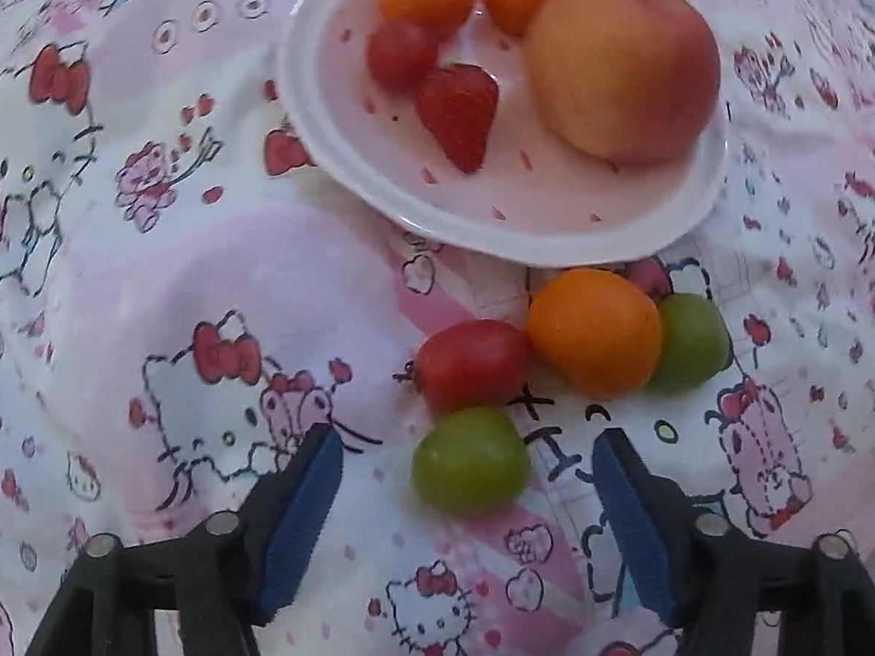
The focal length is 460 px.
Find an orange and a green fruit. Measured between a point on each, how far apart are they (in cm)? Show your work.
Orange: at (594, 332), depth ≈ 12.6 cm
Green fruit: at (470, 461), depth ≈ 11.7 cm
Gap in the image plane ≈ 4.9 cm
Depth gap = 12.6 − 11.7 = 0.9 cm
Distance = √(gap in the image plane² + depth gap²) = √(4.9² + 0.9²) = 5.0 cm
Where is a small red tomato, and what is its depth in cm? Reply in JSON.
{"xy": [401, 52], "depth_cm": 15.4}
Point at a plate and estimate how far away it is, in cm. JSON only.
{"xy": [331, 138], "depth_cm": 14.3}
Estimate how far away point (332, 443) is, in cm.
10.2
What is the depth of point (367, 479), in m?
0.13
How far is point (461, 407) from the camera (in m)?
0.13
